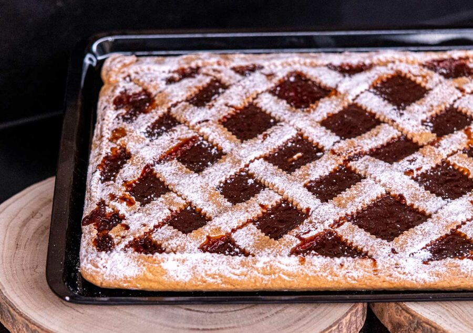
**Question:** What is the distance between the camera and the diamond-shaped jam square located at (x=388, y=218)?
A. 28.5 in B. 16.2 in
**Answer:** A. 28.5 in

